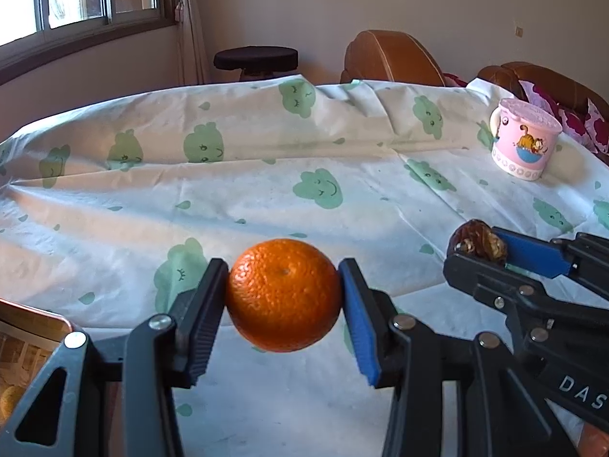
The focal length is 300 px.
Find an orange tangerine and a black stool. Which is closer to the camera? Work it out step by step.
Orange tangerine: pixel (284, 294), depth: about 9.6 cm
Black stool: pixel (256, 59), depth: about 180.1 cm
Comparison: 9.6 < 180.1
Closer to the camera: orange tangerine
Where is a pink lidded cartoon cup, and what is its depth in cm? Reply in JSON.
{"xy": [525, 141], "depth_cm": 27.1}
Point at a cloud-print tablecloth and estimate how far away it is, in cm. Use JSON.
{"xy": [242, 170], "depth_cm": 29.4}
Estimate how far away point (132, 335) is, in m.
0.067
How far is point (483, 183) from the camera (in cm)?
28.3
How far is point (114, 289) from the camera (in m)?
0.172
